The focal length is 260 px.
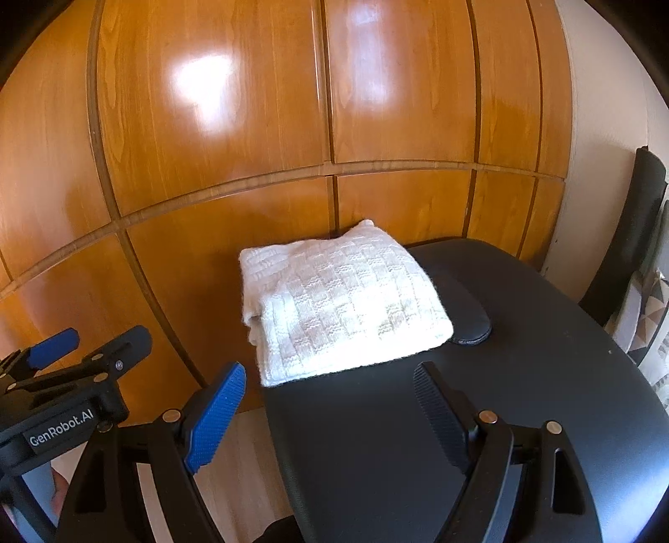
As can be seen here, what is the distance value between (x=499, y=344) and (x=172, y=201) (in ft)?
1.875

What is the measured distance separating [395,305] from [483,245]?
38.3 cm

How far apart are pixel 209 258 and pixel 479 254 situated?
574 millimetres

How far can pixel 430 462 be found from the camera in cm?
20.6

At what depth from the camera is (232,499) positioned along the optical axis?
1.680 feet

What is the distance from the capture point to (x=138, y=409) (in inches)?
23.31

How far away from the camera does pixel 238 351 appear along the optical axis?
24.26 inches

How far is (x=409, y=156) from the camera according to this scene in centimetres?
48.0

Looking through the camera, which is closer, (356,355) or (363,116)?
(356,355)

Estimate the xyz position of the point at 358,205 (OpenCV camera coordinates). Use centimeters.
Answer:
(5.9, -18.0, 51.2)

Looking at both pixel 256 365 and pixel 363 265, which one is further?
pixel 256 365

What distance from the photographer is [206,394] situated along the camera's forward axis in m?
0.083

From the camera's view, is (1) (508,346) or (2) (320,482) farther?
(1) (508,346)

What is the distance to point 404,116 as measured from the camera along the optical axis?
421 mm

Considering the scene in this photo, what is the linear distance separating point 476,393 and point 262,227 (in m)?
0.442

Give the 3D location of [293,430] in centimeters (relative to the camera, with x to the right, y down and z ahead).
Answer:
(-4.2, 15.9, 26.3)

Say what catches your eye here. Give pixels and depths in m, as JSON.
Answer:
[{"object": "dark padded table", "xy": [523, 376], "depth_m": 0.258}, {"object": "white knitted garment", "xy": [343, 301], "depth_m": 0.330}]

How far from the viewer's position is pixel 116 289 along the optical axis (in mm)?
395
